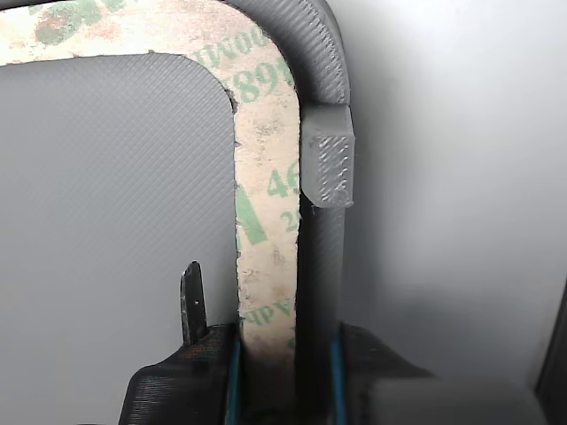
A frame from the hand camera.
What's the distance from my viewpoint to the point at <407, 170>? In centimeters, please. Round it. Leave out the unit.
17
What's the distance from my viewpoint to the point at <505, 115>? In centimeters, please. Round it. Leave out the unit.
16
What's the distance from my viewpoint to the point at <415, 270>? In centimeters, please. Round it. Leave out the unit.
19
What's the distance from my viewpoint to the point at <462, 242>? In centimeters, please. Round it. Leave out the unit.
18
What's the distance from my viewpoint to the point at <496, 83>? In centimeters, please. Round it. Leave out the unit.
16
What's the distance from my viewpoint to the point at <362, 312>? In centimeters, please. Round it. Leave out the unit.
19
